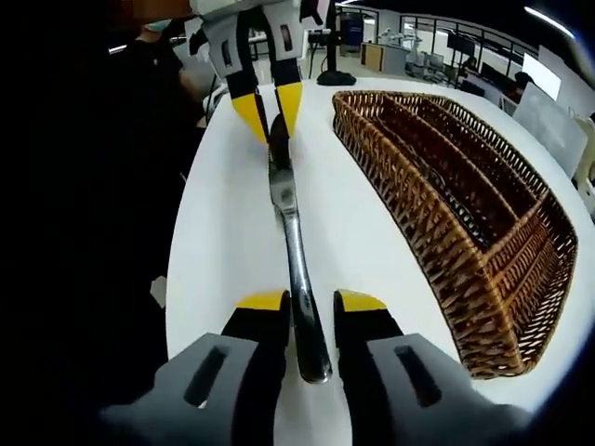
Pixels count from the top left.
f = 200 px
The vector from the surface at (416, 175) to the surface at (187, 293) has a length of 7.6 inches.
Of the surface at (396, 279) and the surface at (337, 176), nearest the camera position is the surface at (396, 279).
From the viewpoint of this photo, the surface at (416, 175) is 4.8 inches away.
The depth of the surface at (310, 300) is 4.4 inches.
